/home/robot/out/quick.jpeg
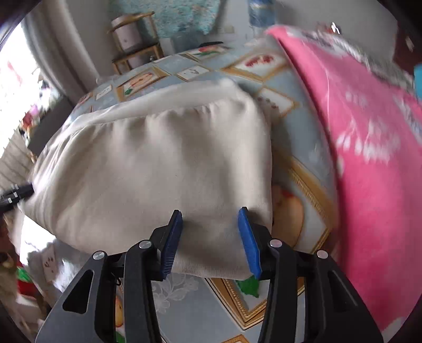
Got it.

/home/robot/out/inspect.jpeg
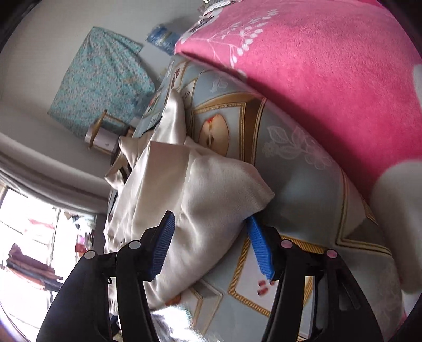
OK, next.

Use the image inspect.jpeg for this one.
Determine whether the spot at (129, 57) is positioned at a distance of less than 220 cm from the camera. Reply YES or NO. YES
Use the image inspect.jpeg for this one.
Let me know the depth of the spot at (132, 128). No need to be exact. approximately 132 cm
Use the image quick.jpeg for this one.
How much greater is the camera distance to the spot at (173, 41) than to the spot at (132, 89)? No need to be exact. approximately 83 cm
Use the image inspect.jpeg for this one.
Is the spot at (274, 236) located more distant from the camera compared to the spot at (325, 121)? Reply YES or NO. NO
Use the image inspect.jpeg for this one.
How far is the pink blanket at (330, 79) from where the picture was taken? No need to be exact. approximately 8 cm
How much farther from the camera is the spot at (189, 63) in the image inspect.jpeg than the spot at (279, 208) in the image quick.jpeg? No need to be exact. 17 cm
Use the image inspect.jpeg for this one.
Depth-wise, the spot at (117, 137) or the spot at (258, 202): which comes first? the spot at (258, 202)
